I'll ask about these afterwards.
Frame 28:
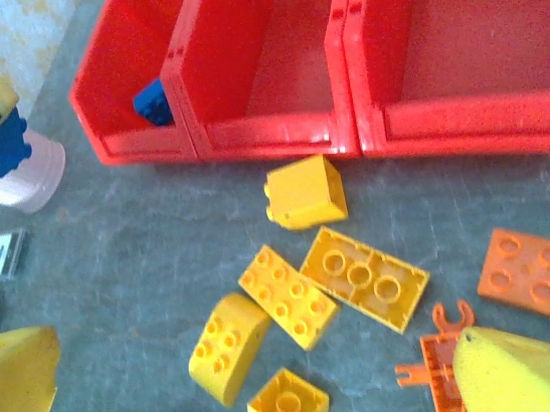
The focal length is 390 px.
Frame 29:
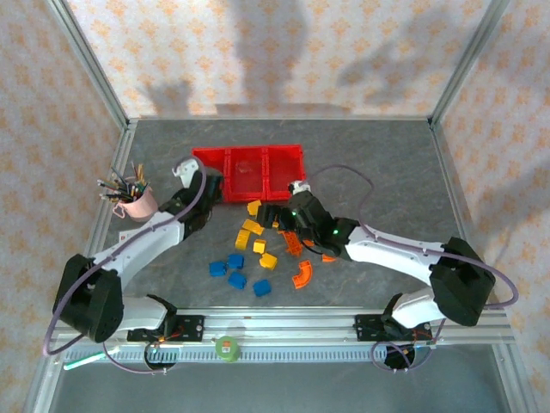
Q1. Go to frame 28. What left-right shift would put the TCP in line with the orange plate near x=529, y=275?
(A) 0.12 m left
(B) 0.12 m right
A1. B

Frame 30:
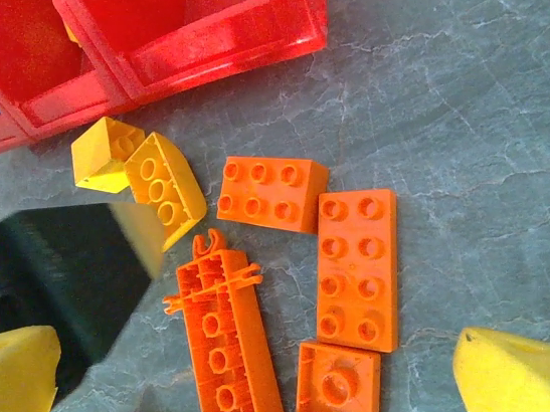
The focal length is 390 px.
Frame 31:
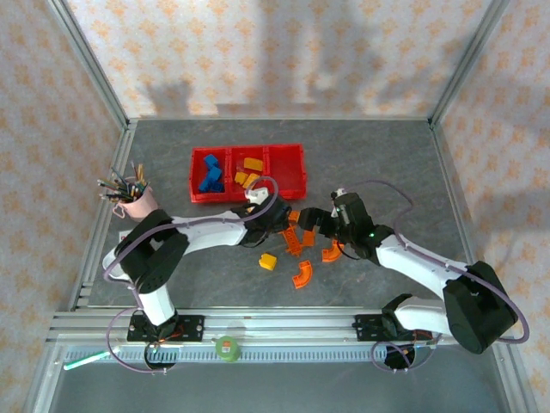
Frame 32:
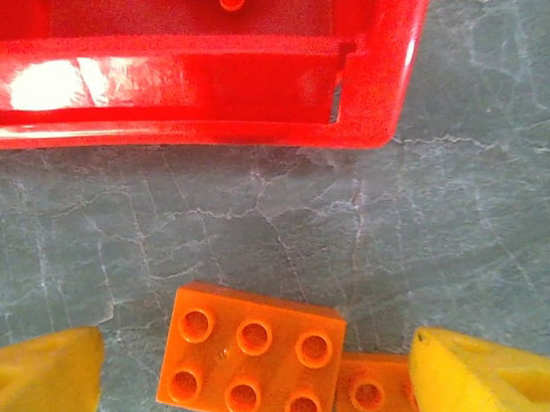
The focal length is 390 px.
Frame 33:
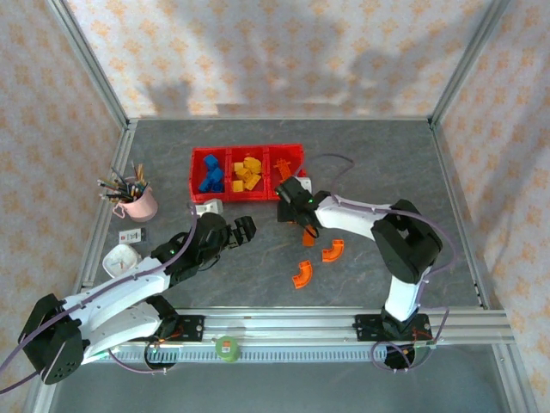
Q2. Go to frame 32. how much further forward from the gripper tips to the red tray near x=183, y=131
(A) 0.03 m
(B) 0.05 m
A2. A

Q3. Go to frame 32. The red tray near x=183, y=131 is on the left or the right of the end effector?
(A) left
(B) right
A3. A

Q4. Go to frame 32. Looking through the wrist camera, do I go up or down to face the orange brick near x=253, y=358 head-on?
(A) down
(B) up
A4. A

